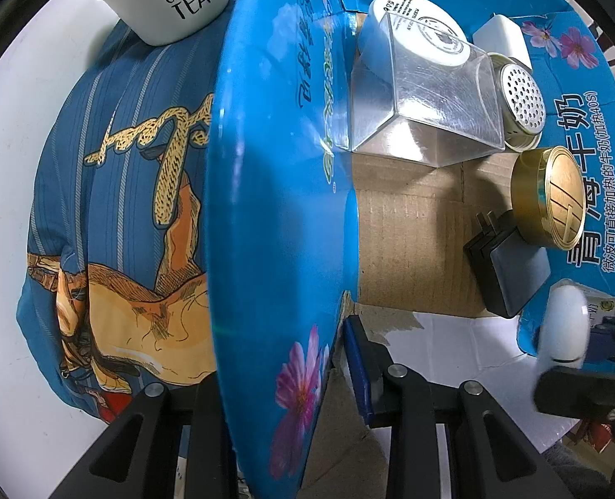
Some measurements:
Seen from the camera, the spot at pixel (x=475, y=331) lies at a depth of 26.8 cm.
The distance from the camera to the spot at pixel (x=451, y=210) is 27.7 cm.
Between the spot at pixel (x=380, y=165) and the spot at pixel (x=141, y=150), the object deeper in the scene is the spot at pixel (x=380, y=165).
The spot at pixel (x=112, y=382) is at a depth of 19.7 cm.
